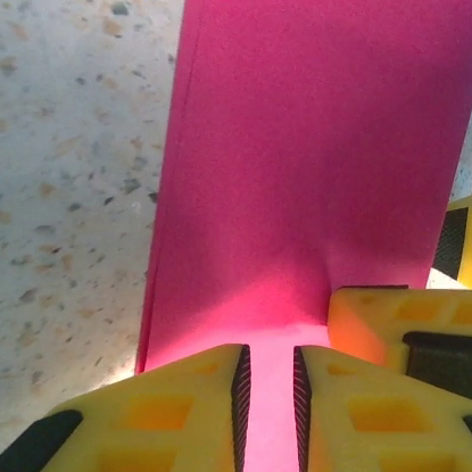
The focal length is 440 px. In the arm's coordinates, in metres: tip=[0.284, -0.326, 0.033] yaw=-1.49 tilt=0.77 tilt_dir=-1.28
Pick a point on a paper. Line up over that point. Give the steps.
Paper: at (323, 134)
Going straight down, the gripper lands at: (214, 323)
Error right in the image ≈ 0.033 m
Error up in the image ≈ 0.043 m
Image right, in the arm's axes = (cos(yaw), sin(yaw)) = (cos(-1.49), sin(-1.49)) = (0.081, -0.997)
Image up, in the arm's axes = (-sin(yaw), cos(yaw)) = (0.997, 0.081)
Move = error right × image right + error up × image up = 0.033 × (0.081, -0.997) + 0.043 × (0.997, 0.081) = (0.046, -0.029) m
New position = tip + move = (0.284, -0.326) + (0.046, -0.029) = (0.330, -0.355) m
Distance to move = √(0.046² + (-0.029)²) = 0.054 m
Lined up already (within 0.02 m)? 0.054 ≥ 0.02, so no
